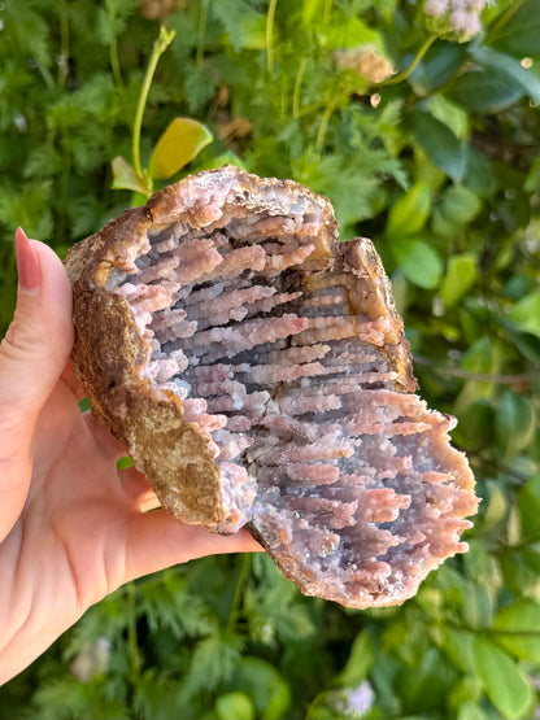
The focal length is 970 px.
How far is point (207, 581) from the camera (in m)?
0.49
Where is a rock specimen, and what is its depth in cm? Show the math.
Location: (269, 384)
Opposite edges: (133, 209), (421, 579)
Apparent size = sqrt((421 - 133)**2 + (579 - 209)**2) = 469 px
True size ~ 14.8 cm
Distance = focal length * true size / apparent size = 970 * 14.8 / 469 = 30.6 cm
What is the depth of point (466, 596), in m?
0.49
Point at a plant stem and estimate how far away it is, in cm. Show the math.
Location: (144, 92)
Opposite edges: (135, 171), (162, 25)
Apparent size = sqrt((162 - 135)**2 + (171 - 25)**2) = 148 px
True size ~ 5.0 cm
Distance = focal length * true size / apparent size = 970 * 5.0 / 148 = 32.8 cm
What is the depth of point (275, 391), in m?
0.32
